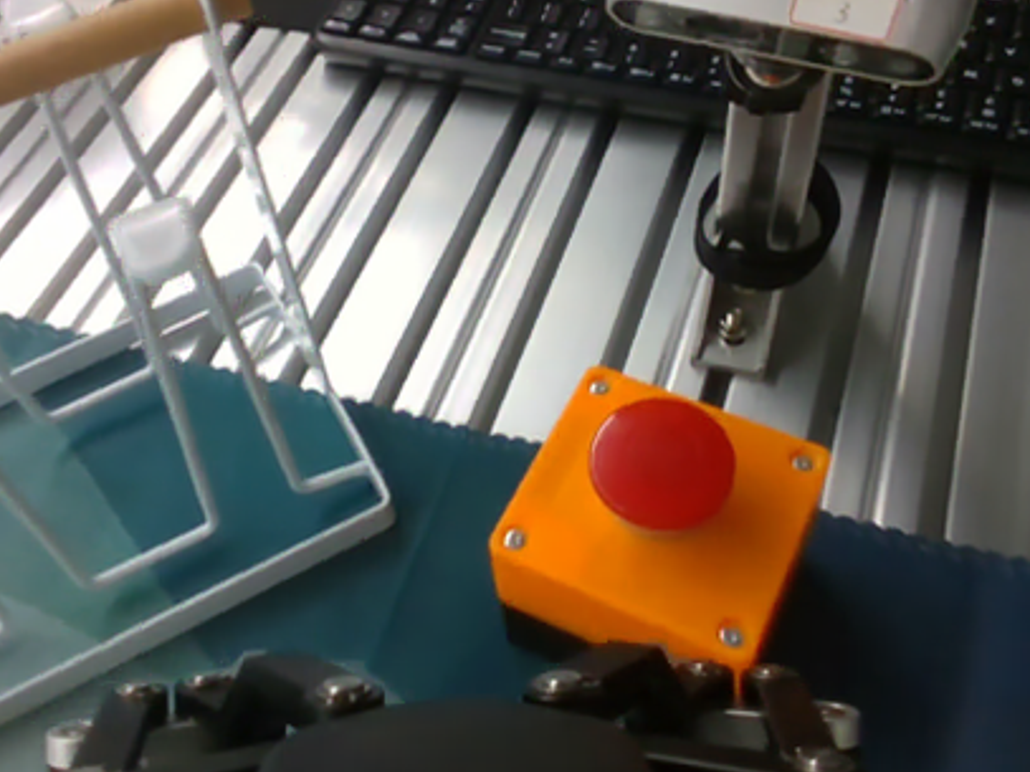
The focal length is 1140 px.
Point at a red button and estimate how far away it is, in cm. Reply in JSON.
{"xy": [659, 451], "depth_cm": 31.3}
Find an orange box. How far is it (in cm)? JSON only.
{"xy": [682, 588], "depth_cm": 31.1}
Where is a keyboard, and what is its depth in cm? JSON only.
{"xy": [469, 6], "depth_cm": 55.1}
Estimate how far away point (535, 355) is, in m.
0.447
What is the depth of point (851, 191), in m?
0.485
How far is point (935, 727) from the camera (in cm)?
34.4
